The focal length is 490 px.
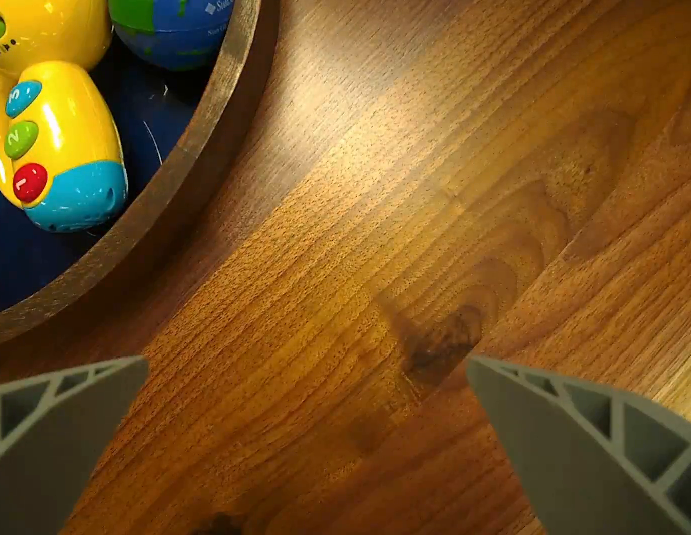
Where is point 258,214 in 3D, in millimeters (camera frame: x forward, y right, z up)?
(262, -46, 28)

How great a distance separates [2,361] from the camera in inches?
10.36

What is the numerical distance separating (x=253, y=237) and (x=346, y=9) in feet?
0.47

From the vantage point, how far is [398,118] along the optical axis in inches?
10.32

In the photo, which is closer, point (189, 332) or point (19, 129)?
point (19, 129)

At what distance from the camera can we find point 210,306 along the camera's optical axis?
261 mm

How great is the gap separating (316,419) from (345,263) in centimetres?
8.3

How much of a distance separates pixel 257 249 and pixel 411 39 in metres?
0.15

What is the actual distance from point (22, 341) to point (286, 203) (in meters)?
0.18

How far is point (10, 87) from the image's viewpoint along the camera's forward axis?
222mm

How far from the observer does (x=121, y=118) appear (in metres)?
0.26

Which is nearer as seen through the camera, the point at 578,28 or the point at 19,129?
the point at 19,129

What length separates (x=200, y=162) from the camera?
0.740 feet

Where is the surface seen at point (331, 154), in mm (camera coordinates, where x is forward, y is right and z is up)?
(263, -6, 61)

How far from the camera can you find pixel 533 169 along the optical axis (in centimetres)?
25.8

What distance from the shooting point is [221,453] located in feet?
0.84

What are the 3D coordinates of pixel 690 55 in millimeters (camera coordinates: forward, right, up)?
(257, 201, 119)

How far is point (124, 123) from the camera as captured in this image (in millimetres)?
257

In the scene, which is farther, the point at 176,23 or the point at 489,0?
the point at 489,0

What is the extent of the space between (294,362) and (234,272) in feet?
0.19

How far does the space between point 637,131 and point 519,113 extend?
6.6 centimetres
